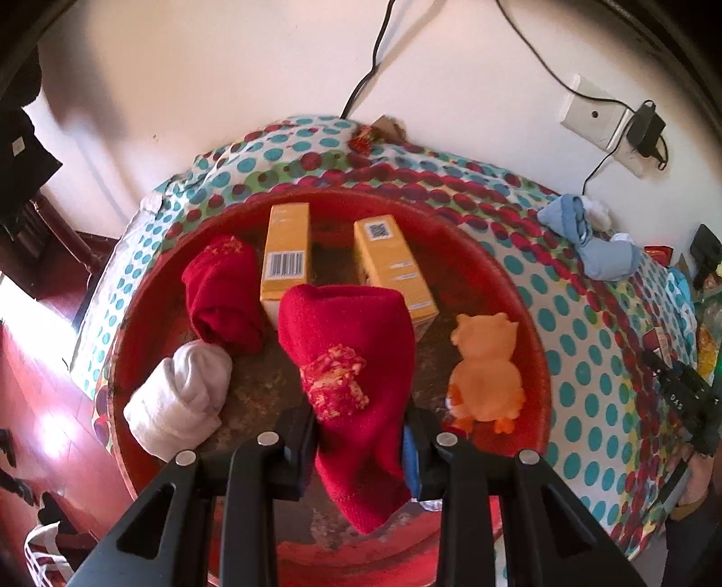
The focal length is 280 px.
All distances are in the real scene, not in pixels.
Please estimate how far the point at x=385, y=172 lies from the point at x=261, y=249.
Around 17.4 centimeters
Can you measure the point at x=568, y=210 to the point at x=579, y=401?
Around 20.7 centimeters
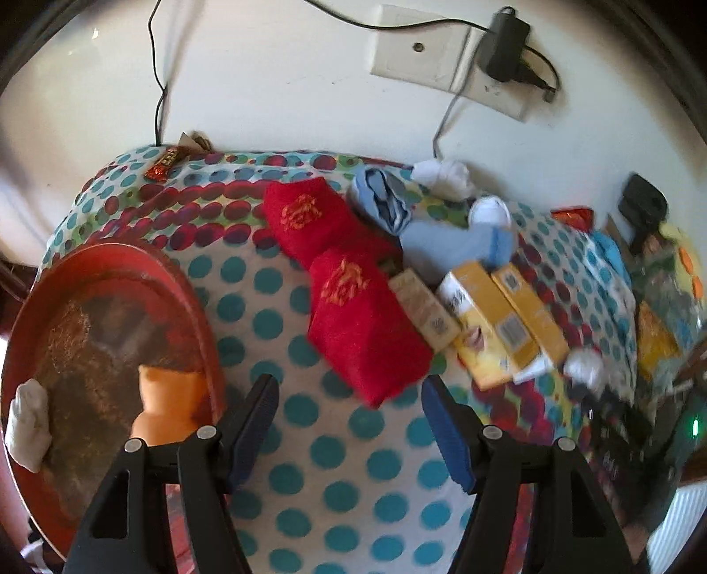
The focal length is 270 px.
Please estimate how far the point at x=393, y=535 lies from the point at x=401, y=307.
Around 16.4 centimeters
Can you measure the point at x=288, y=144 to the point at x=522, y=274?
Around 31.6 centimeters
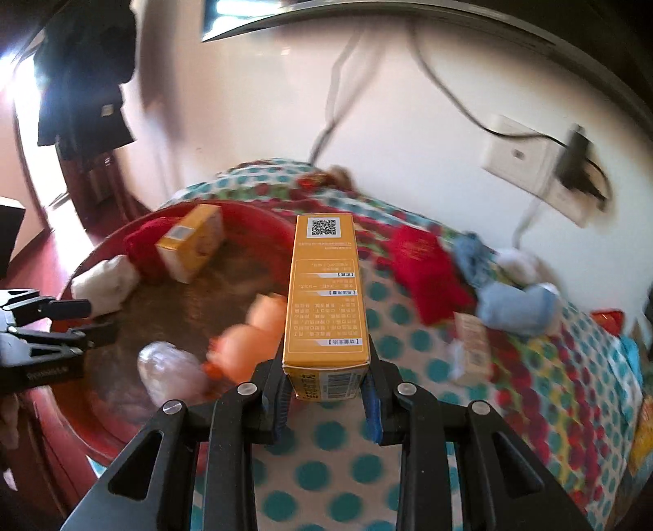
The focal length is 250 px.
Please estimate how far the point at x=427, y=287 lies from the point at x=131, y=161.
Around 181.6 centimeters
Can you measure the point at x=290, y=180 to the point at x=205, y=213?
Around 17.9 centimeters
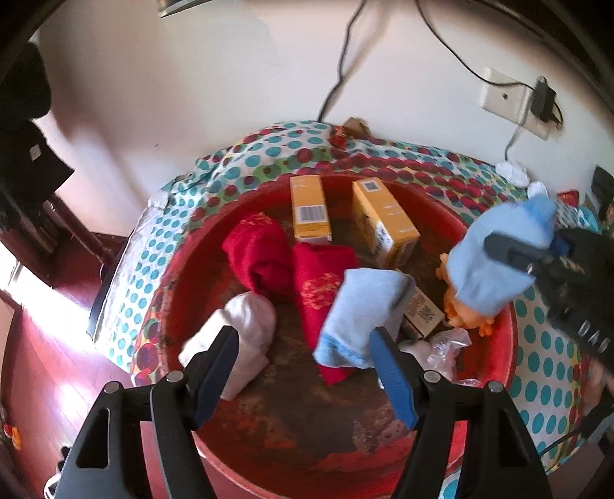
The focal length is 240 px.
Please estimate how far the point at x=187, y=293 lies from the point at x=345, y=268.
Around 14.7 centimeters
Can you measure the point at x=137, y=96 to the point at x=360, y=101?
Around 53.0 centimeters
